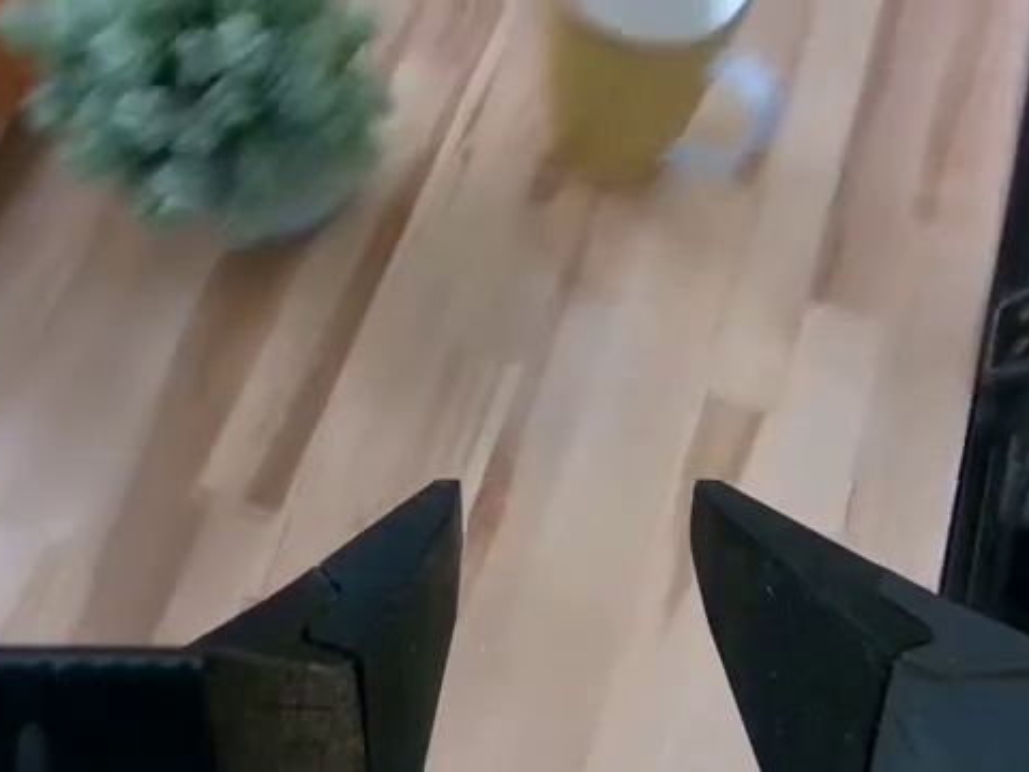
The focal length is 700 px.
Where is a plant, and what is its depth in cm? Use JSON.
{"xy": [206, 99], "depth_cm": 27.0}
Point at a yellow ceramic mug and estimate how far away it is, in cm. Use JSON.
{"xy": [639, 56], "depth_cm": 28.5}
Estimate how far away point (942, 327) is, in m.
0.374
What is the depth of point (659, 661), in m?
0.324
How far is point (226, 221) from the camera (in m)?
0.301
